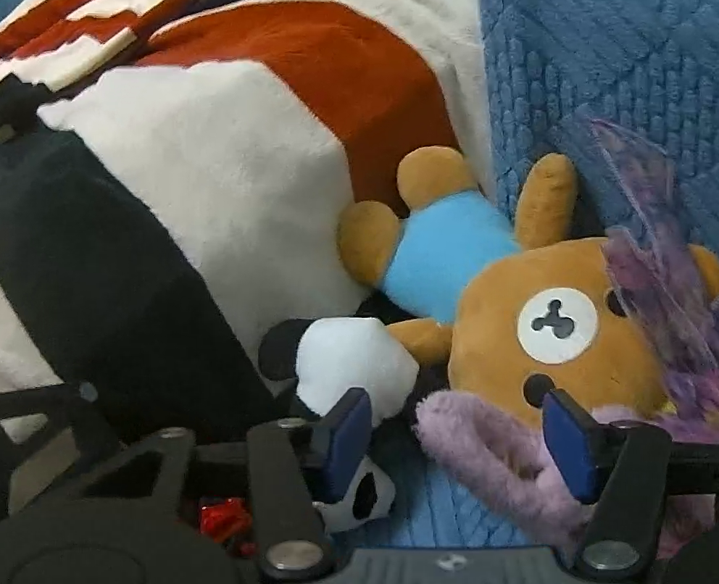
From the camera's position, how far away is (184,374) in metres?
0.263

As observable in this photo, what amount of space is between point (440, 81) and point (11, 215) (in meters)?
0.280

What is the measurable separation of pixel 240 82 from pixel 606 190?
0.215m

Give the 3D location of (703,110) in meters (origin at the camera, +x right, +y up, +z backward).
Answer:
(0.140, 0.077, -0.181)

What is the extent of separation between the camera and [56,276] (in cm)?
24.0

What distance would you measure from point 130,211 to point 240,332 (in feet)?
0.285

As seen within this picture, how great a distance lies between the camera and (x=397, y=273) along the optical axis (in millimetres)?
300

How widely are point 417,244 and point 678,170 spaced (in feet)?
0.470

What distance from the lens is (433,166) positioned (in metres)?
0.310

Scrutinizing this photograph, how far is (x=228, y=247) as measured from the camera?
27.4 cm

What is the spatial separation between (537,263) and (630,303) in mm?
52

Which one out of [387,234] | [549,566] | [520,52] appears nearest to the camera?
[549,566]

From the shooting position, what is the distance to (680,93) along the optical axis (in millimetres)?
187

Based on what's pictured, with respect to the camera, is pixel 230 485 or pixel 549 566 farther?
pixel 230 485

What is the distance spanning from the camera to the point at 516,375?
0.206 meters

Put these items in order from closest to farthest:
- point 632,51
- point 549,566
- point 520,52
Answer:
point 549,566
point 632,51
point 520,52

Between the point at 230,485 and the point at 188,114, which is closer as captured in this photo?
the point at 230,485

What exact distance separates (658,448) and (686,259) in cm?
14.1

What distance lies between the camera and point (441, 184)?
30.8cm

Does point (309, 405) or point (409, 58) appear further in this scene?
point (409, 58)

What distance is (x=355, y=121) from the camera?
31.0cm

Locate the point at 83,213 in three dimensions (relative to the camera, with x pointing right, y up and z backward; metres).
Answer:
(-0.148, 0.040, -0.257)

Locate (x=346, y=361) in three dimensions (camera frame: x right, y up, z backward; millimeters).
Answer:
(-6, -31, -242)
